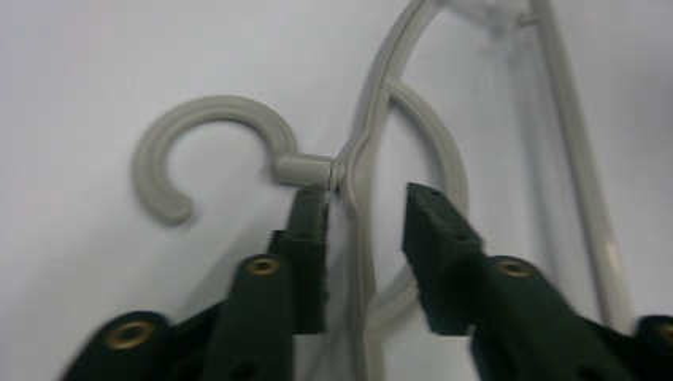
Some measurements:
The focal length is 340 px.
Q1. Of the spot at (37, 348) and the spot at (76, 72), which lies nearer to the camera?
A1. spot at (37, 348)

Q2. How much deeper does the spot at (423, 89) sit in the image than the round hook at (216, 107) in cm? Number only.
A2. 2.7

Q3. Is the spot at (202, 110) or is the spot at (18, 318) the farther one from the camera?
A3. spot at (202, 110)

